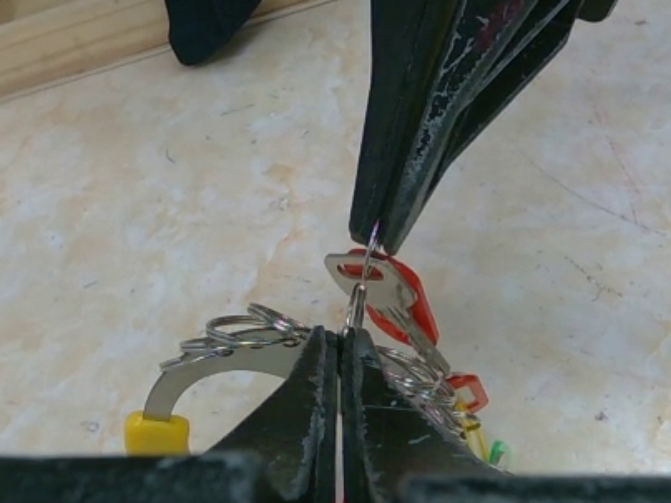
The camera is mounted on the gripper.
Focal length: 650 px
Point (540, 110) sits 37 centimeters from the camera.
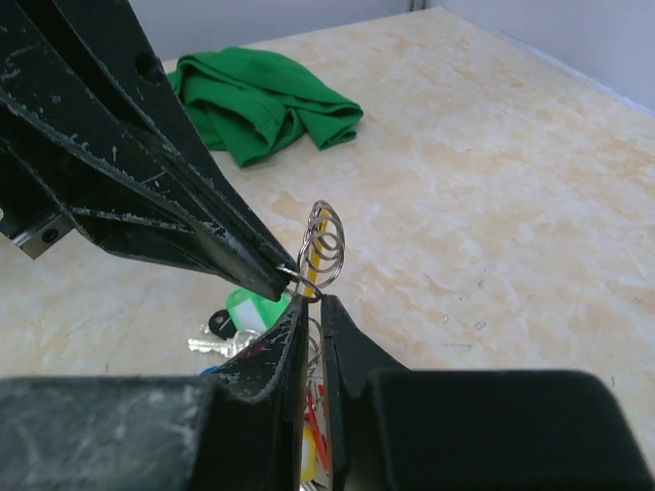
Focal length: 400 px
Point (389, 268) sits 32 centimeters from the camera.
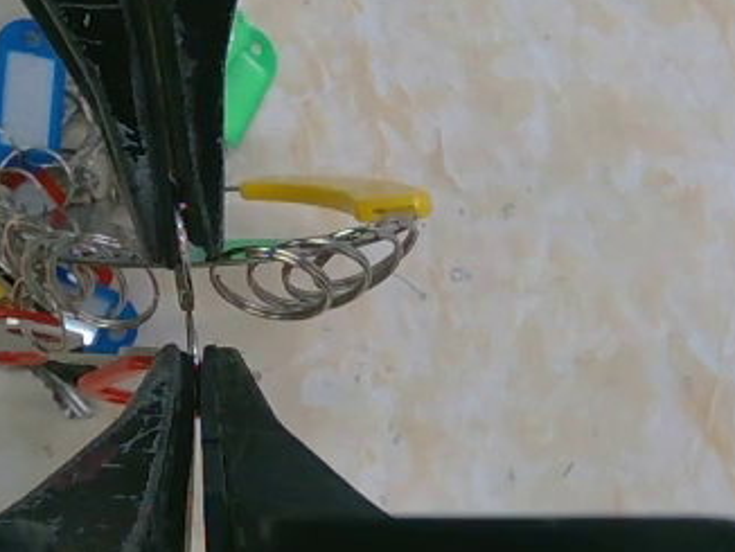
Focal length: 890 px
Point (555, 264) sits 38 centimeters from the camera.
